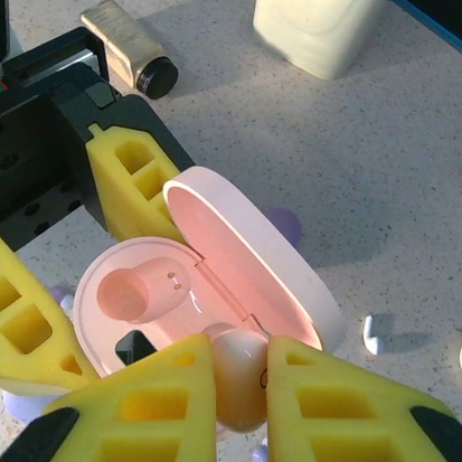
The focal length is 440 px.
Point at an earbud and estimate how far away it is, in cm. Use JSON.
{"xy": [239, 349], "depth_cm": 8.7}
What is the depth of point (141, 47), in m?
0.418
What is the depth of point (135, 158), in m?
0.144
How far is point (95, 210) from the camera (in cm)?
16.9
